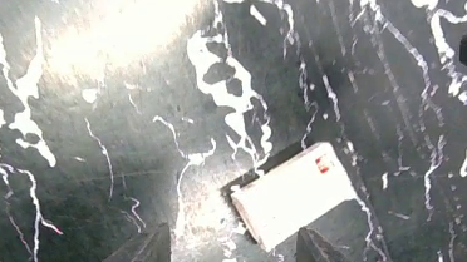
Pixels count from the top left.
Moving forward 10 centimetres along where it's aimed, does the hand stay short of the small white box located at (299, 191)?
No

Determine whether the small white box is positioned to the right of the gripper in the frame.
Yes

